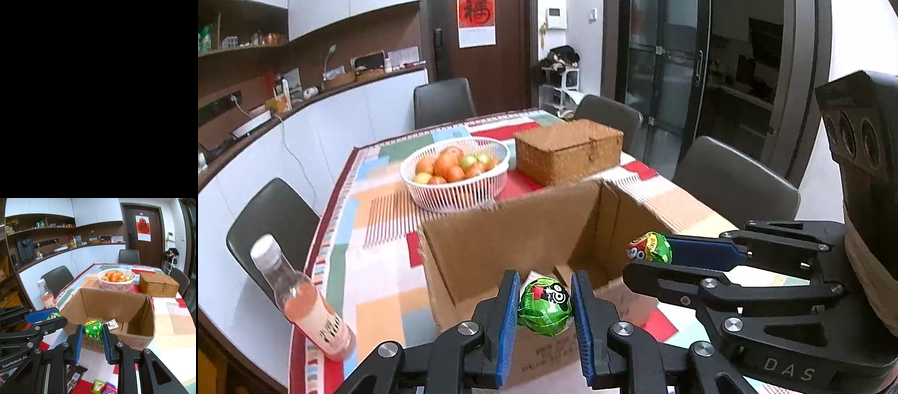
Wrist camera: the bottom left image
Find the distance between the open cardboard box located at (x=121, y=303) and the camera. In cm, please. Depth: 30.8 cm.
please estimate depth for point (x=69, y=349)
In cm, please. Roughly 6.8 cm.
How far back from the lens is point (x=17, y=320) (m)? Roughly 0.103 m.
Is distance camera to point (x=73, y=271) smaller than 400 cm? yes
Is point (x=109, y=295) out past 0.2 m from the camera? yes
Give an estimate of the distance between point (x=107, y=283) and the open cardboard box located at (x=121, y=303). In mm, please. 259 mm
